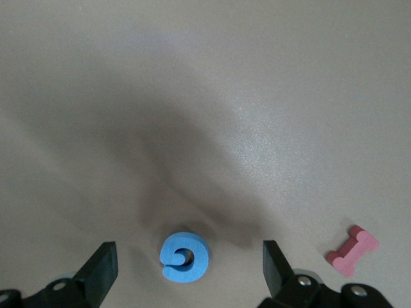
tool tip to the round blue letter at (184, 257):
0.9 cm
